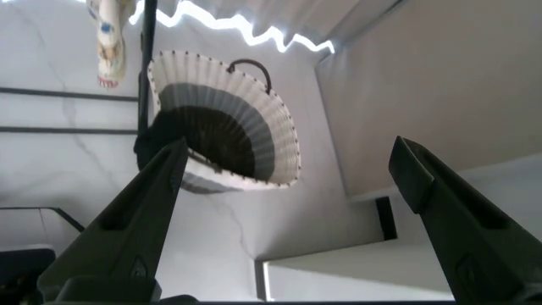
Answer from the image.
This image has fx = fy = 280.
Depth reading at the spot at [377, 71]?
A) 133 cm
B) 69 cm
A

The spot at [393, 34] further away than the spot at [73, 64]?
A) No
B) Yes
B

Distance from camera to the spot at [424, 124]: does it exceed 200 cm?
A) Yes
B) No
B

